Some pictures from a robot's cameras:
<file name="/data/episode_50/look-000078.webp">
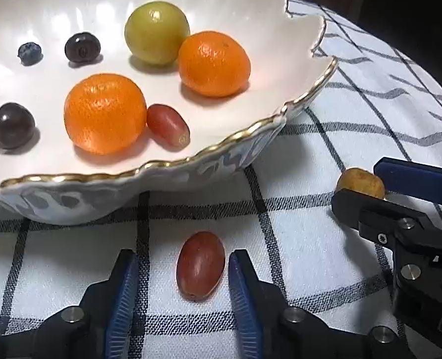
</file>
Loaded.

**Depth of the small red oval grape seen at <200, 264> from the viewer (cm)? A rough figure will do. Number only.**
12

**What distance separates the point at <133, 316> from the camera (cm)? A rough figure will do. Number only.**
11

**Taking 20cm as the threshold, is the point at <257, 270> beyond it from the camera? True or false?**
False

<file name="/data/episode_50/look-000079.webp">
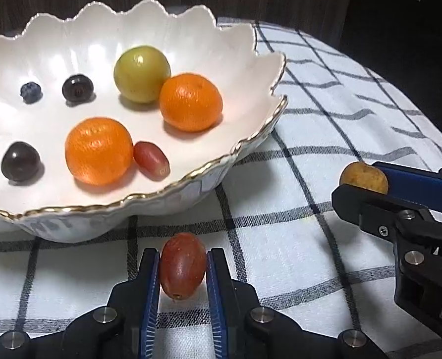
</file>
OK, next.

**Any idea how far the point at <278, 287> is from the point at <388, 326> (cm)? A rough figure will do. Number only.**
7

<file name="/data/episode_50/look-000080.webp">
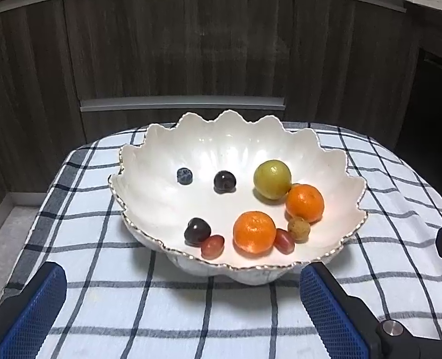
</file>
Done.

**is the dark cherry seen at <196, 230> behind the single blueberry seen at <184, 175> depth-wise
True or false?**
False

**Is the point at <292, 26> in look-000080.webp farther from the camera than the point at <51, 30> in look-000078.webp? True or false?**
True

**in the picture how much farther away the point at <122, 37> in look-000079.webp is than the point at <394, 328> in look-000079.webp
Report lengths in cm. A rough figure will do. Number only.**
15

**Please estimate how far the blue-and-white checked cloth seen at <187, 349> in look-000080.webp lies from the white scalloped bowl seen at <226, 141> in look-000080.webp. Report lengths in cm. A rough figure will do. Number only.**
30

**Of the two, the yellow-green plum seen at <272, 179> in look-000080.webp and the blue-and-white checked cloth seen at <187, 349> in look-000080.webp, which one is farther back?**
yellow-green plum

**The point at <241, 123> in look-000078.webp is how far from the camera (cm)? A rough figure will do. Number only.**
17

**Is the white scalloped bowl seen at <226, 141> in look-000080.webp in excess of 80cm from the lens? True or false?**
False

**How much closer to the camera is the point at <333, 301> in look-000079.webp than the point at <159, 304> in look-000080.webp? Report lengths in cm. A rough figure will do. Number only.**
11

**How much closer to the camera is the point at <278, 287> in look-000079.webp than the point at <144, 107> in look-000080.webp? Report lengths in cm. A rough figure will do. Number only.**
66

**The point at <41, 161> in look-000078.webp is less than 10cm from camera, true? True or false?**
False

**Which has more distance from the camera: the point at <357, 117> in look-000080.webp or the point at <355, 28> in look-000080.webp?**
point at <357, 117> in look-000080.webp

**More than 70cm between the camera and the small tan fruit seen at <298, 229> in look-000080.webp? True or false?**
False

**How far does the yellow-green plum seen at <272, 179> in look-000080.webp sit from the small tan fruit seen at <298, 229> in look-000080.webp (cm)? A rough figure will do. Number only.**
7

